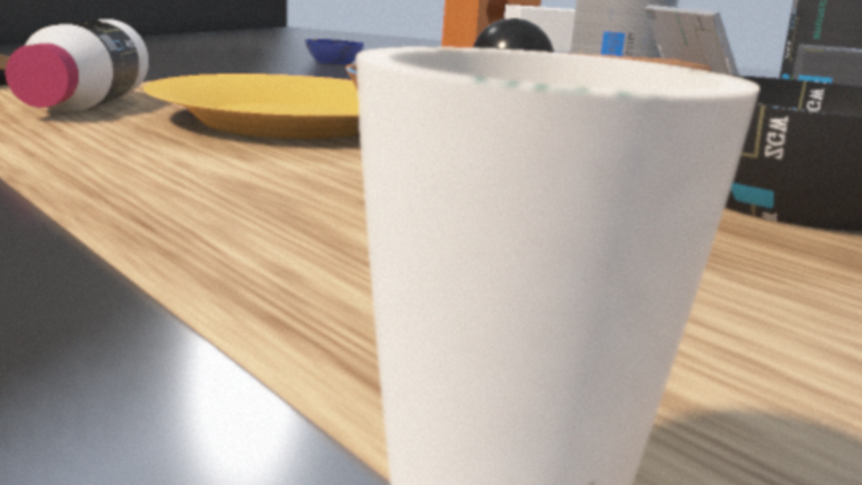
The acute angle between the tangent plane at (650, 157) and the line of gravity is 6 deg.
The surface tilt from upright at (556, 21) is 0 deg.
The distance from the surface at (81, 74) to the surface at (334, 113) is 131 mm.
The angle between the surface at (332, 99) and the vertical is 65 deg.
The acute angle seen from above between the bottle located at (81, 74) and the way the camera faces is 1 deg.
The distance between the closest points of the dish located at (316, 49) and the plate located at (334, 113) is 240 mm.
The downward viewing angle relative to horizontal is 18 deg.
